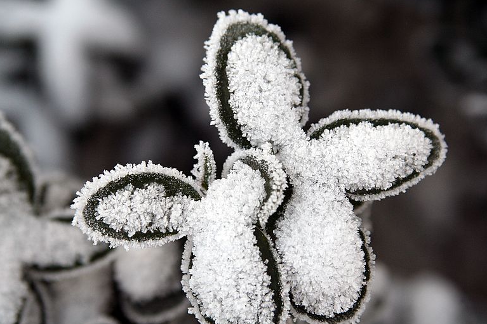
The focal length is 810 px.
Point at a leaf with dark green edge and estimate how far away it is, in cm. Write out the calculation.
Position in the image: (221, 78)
Endpoints: (243, 11), (248, 147)
Apparent span = √((248 − 243)² + (147 − 11)²) = 136 px
True span ≈ 1.9 cm
Distance from the camera = focal length × true span ÷ apparent span = 810 × 1.9 ÷ 136 = 11.3 cm
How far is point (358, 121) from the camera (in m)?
0.113
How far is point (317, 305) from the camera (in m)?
0.111
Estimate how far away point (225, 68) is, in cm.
11.2
